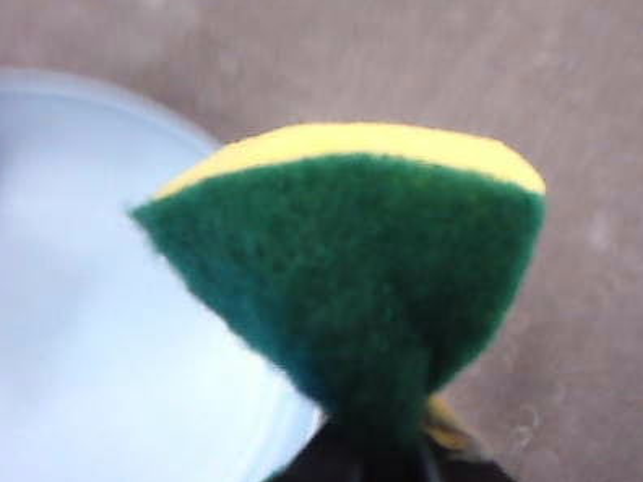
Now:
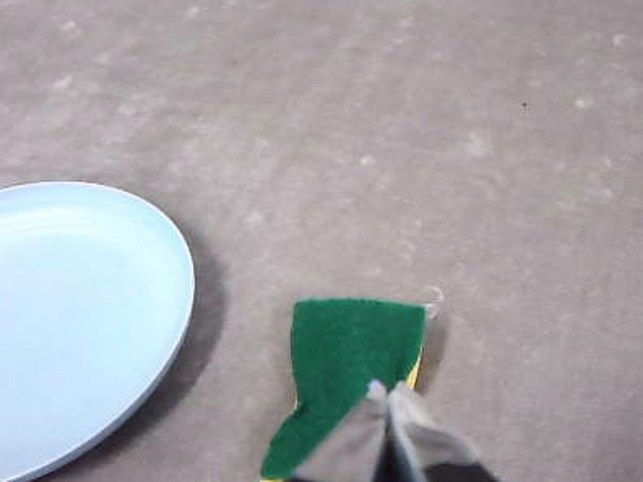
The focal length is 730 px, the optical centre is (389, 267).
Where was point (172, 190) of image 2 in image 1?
hidden
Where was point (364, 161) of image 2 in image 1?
hidden
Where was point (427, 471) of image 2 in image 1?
on the gripper
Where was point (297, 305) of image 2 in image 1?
hidden
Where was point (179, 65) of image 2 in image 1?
[292, 16]
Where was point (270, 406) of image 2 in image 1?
out of view
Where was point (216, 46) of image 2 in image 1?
[337, 1]
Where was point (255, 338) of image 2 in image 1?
hidden
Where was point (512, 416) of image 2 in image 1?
out of view
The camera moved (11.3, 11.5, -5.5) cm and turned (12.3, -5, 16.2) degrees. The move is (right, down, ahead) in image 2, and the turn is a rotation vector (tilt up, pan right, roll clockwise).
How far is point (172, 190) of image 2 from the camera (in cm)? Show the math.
Match in image 1: hidden, so can't triangulate
Estimated depth ≈ 47.9 cm
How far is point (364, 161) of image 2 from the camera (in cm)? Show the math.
Match in image 1: hidden, so can't triangulate
Estimated depth ≈ 48.9 cm
